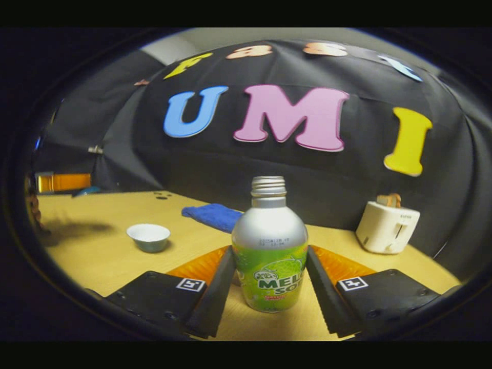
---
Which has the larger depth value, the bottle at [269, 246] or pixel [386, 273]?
the bottle at [269, 246]

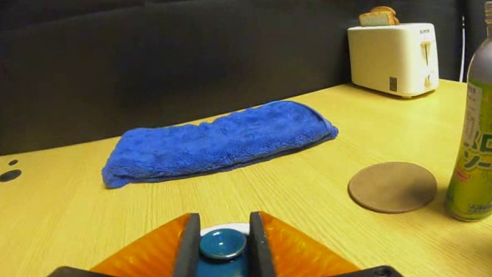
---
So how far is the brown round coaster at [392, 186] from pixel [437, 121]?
approx. 8.0 inches

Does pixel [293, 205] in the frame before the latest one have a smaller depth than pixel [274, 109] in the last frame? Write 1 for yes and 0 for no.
0

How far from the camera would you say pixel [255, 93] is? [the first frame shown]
approx. 21.2 inches

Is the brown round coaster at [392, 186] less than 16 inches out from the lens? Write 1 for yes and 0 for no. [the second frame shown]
1

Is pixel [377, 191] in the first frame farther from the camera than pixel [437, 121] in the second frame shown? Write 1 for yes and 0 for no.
1

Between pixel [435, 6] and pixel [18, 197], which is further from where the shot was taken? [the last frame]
pixel [435, 6]

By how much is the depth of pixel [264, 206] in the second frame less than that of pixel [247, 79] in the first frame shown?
11.6 inches

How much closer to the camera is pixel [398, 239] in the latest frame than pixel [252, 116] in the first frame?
15.2 inches

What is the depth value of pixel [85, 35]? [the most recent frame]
approx. 13.4 inches

